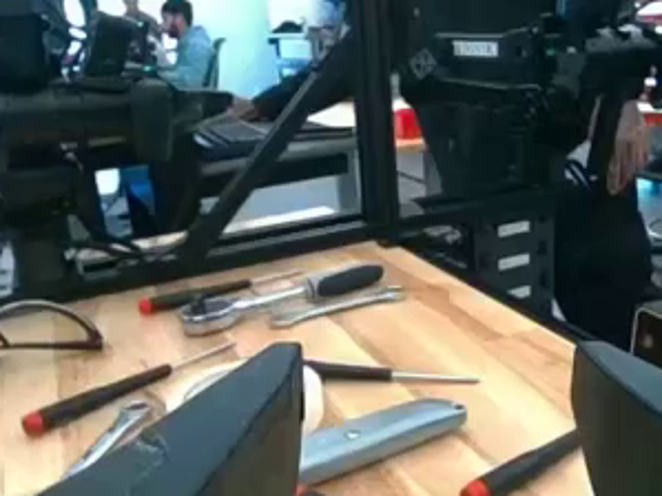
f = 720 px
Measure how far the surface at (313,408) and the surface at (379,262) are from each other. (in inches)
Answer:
Just about 10.9 in.
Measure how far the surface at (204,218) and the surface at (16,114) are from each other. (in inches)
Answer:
Just about 8.9 in.
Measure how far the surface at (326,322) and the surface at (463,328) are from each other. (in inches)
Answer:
Just about 4.4 in.
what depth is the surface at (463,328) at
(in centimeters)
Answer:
Maybe 55.9 cm.
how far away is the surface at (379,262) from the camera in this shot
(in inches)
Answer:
Around 28.3 in.
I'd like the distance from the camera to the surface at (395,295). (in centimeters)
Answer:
It's roughly 62.5 cm from the lens.
